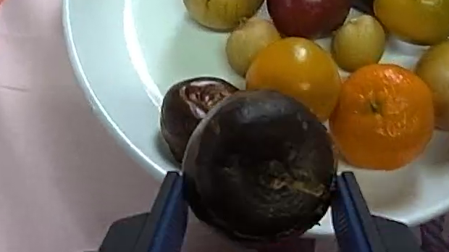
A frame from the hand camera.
Input: Not the length, the width: how wide is the dark round fruit at <259, 166>?
Output: 4.1 cm
Input: Taking depth into account, what's the distance between the plate at <131, 35> and the dark round fruit at <259, 166>?
Output: 12.9 cm
Input: What's the camera depth reading for the dark round fruit at <259, 166>?
Output: 11.0 cm
